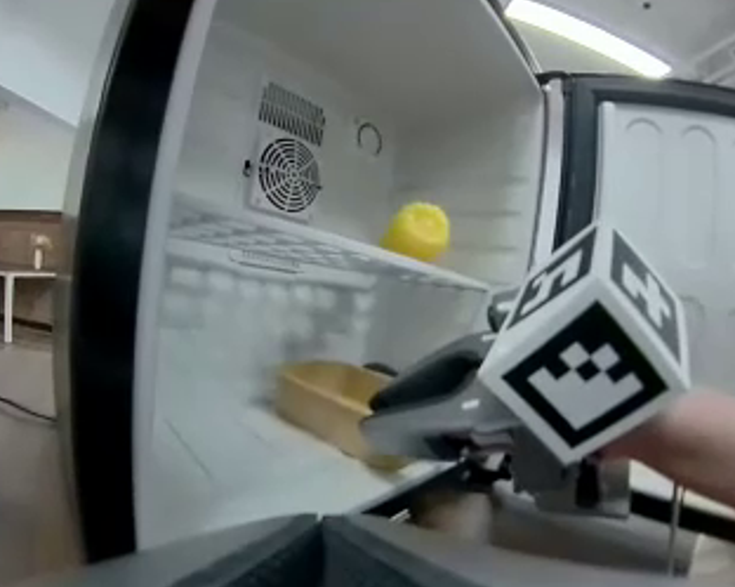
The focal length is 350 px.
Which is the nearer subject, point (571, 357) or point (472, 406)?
point (571, 357)

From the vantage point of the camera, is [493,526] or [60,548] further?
[493,526]

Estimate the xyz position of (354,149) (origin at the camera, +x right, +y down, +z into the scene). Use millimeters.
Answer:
(-14, -193, 468)

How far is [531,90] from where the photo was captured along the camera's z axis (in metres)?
0.39

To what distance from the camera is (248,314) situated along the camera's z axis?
37.7cm

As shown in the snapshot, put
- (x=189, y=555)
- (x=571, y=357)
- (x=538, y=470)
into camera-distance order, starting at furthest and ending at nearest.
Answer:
(x=538, y=470), (x=571, y=357), (x=189, y=555)

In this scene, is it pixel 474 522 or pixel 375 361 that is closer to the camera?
pixel 474 522

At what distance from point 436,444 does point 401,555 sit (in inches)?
5.77

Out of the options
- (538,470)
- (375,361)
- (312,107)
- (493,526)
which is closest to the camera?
(538,470)

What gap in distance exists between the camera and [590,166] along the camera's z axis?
362 millimetres

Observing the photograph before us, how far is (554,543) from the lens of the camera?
0.939ft

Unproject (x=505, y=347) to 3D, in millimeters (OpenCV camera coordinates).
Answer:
(60, 22, 151)

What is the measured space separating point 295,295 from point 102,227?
13.09 inches

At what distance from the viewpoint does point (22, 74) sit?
1819 mm

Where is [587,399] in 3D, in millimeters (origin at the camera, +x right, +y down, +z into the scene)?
(94, 42, 137)

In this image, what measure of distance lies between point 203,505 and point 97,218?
17.2cm

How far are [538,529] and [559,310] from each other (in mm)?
311

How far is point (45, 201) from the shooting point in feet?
9.54

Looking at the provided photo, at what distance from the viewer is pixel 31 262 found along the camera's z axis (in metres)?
2.99

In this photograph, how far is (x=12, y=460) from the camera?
204mm

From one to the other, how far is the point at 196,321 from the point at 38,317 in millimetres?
4431

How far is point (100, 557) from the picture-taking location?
0.10m

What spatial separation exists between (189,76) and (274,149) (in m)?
0.28
